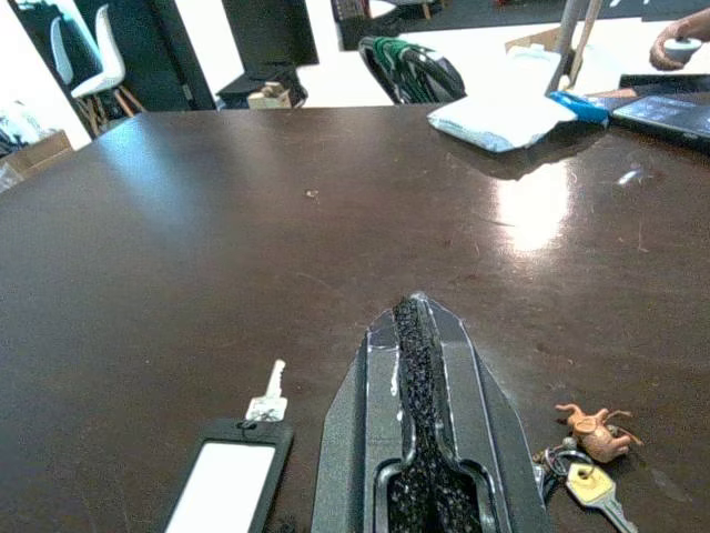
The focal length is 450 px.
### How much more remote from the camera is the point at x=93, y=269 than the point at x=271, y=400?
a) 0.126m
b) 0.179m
b

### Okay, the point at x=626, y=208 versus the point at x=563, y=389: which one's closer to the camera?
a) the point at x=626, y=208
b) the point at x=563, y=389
b

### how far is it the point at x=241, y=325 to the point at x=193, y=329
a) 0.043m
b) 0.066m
a

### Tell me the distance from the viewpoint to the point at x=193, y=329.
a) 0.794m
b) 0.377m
b

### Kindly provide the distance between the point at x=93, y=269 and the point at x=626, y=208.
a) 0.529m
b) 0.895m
a

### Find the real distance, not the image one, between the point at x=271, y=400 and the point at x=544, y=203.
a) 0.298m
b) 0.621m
a

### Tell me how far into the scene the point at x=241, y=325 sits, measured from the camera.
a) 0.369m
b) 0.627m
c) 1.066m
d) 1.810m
a

